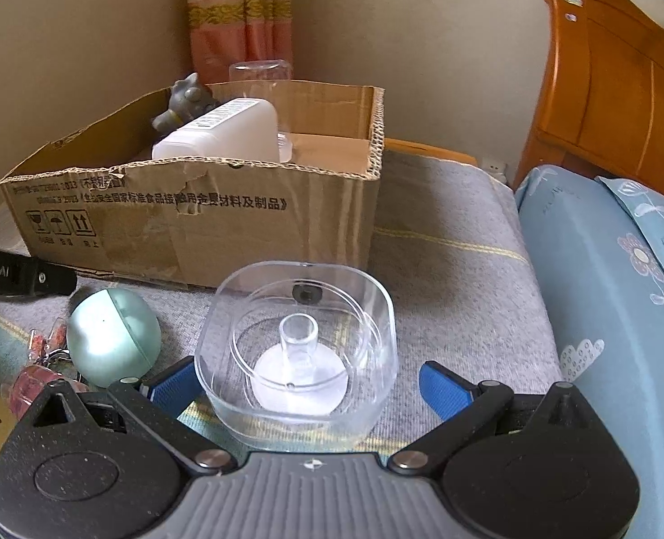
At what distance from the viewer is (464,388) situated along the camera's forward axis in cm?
9.7

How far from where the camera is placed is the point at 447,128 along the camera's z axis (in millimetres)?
933

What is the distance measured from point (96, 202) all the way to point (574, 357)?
62.9 centimetres

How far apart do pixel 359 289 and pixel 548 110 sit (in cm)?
85.1

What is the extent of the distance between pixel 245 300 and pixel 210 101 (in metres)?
0.260

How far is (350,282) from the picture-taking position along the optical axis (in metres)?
0.146

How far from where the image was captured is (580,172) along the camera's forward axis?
0.711 meters

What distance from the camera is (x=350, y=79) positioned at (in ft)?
2.935

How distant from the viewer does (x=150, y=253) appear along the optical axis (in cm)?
16.1

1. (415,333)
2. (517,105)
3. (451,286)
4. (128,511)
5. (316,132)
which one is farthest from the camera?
(517,105)

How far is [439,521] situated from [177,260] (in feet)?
0.535

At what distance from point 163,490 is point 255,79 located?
279 millimetres

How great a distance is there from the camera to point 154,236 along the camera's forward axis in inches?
6.03

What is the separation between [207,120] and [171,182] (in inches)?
2.59

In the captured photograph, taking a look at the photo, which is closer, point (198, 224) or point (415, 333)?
point (198, 224)

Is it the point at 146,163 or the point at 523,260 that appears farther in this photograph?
the point at 523,260

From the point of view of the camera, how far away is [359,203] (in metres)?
0.131

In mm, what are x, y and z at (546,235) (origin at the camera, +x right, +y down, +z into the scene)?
(475, -80, 630)

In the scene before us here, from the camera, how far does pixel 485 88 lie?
81.8 cm

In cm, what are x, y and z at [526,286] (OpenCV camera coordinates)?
(13.6, 1.0, 20.6)

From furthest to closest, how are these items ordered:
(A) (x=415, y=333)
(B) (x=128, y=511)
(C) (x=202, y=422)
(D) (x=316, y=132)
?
(D) (x=316, y=132) > (A) (x=415, y=333) > (C) (x=202, y=422) > (B) (x=128, y=511)

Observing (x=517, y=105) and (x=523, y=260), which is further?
(x=517, y=105)

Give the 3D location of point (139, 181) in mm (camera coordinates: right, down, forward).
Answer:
(-88, -41, 132)
